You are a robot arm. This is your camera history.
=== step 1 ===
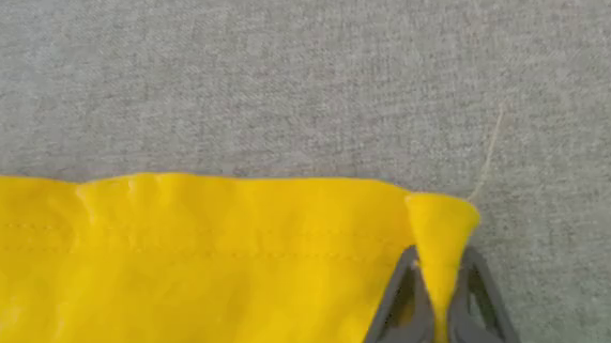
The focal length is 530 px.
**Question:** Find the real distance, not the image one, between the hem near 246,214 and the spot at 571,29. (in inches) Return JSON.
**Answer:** {"estimate_in": 3.7}

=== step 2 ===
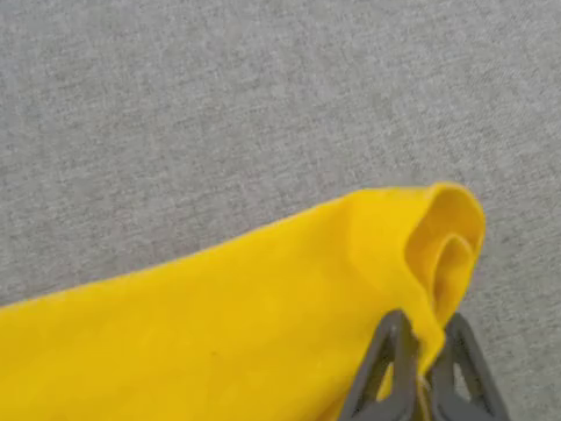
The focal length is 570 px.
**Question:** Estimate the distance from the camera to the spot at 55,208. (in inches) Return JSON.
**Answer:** {"estimate_in": 6.5}

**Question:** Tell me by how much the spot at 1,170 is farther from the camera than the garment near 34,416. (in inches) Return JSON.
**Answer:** {"estimate_in": 1.5}

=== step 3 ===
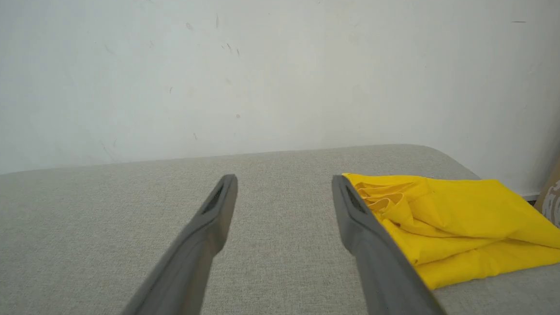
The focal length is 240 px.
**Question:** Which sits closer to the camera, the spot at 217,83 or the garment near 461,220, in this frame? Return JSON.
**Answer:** {"estimate": "garment near 461,220"}

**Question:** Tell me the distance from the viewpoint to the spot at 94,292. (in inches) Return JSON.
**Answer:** {"estimate_in": 9.2}

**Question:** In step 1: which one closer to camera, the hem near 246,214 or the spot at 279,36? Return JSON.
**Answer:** {"estimate": "hem near 246,214"}

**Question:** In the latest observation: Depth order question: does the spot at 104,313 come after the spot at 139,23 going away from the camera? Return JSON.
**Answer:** {"estimate": false}

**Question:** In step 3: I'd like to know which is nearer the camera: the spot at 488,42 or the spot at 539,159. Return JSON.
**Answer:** {"estimate": "spot at 488,42"}

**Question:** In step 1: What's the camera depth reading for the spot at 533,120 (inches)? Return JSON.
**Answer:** {"estimate_in": 4.8}

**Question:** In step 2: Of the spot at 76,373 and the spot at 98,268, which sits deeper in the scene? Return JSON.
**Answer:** {"estimate": "spot at 98,268"}

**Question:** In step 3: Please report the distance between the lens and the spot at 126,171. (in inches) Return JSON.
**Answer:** {"estimate_in": 18.4}

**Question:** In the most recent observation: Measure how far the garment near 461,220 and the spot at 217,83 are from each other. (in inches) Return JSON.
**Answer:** {"estimate_in": 21.2}

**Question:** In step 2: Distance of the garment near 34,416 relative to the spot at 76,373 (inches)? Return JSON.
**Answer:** {"estimate_in": 0.5}

